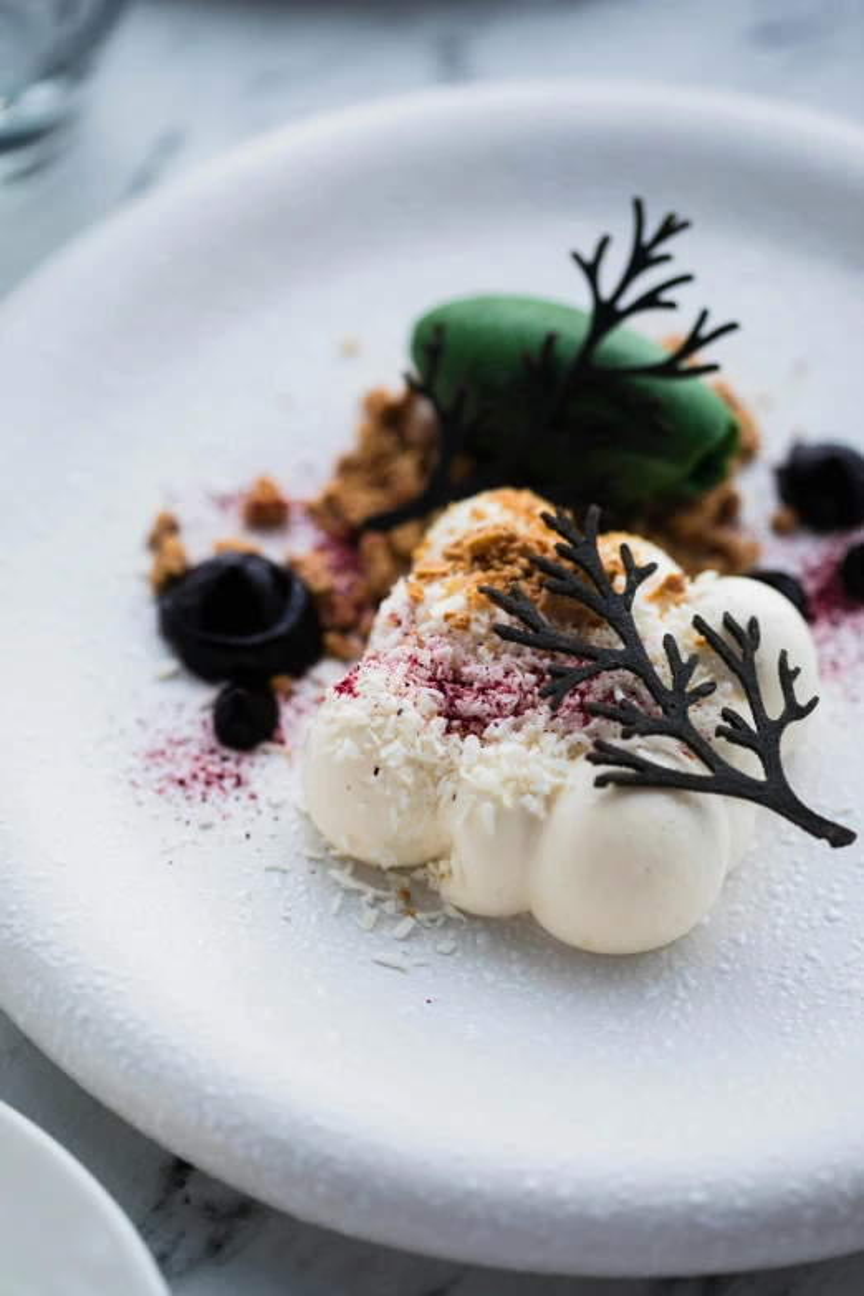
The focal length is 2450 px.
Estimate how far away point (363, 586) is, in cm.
40.6
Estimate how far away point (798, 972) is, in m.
0.35
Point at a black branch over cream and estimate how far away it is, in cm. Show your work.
Position in the image: (659, 691)
Edges: (533, 561), (848, 843)
Span in pixels = sqrt((848 - 533)**2 + (843 - 561)**2) = 423 px
Real span ~ 5.9 cm
Distance = focal length * real span / span in pixels = 2450 * 5.9 / 423 = 34.2 cm
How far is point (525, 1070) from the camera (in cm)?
33.5
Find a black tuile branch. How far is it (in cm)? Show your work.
Position in the image: (575, 376)
Edges: (363, 528), (687, 227)
Span in pixels = sqrt((687 - 363)**2 + (528 - 227)**2) = 442 px
Real span ~ 7.4 cm
Distance = focal length * real span / span in pixels = 2450 * 7.4 / 442 = 41.0 cm
